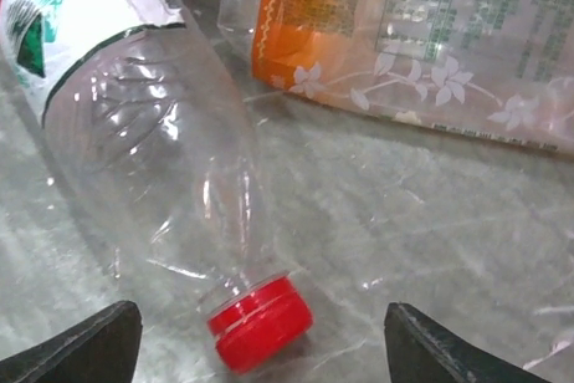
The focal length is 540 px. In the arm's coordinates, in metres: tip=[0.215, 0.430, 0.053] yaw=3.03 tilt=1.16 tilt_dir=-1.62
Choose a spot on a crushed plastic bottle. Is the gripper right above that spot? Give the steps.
Crushed plastic bottle: pixel (132, 95)
Going straight down, the gripper lands at: (269, 322)
Gap right in the picture: about -0.039 m
Gap up in the picture: about 0.067 m
Picture right, in the arm's axes = (cos(yaw), sin(yaw)) = (cos(3.03), sin(3.03)) = (-0.994, 0.111)
Picture up, in the arm's axes = (-sin(yaw), cos(yaw)) = (-0.111, -0.994)
Move = gap right * picture right + gap up * picture up = -0.039 * (-0.994, 0.111) + 0.067 * (-0.111, -0.994) = (0.031, -0.071) m
Target = tip + move = (0.215, 0.430) + (0.031, -0.071) = (0.246, 0.359) m
Length of the move = sqrt(0.031^2 + (-0.071)^2) = 0.077 m
Lined up (within 0.02 m)? 0.077 >= 0.02, so no
